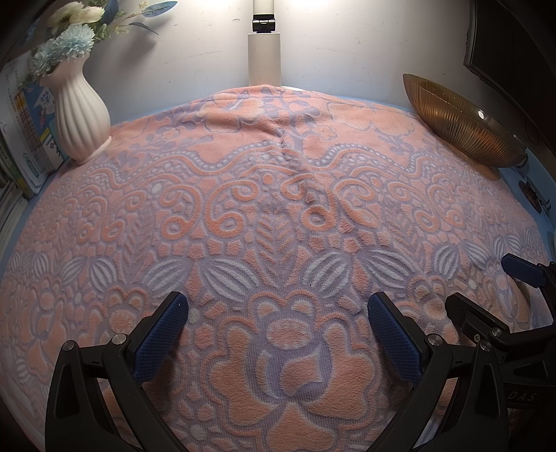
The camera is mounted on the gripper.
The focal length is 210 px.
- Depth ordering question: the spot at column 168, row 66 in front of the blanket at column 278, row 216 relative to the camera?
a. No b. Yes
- a
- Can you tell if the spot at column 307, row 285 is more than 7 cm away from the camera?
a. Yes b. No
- a
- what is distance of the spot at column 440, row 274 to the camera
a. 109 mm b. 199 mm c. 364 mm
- a
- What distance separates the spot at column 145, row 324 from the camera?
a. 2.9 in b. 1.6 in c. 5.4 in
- a
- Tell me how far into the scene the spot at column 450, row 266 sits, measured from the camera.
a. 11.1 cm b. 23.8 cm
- a
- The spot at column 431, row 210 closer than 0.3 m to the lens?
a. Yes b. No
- a
